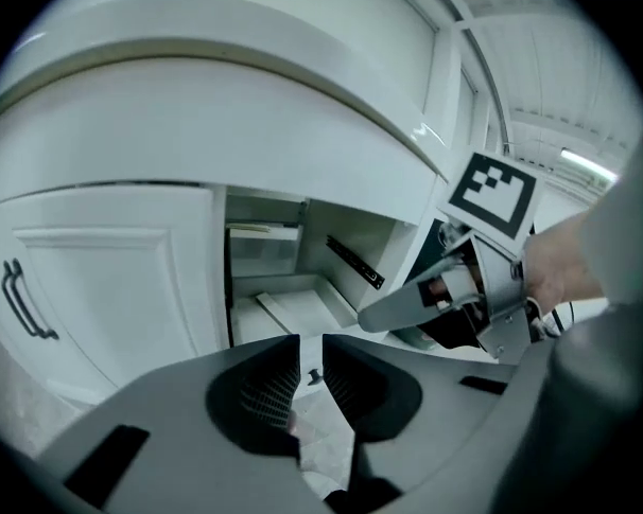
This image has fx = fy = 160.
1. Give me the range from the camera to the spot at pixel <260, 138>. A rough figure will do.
I'd estimate 4in.
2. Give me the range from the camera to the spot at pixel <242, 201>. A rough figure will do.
I'd estimate 18in.
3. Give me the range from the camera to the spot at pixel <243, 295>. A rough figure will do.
I'd estimate 14in.
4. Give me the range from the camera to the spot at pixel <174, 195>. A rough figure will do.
I'd estimate 3in.
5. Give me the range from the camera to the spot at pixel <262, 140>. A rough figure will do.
I'd estimate 4in.
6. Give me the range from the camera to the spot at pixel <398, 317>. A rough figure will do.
I'd estimate 5in.
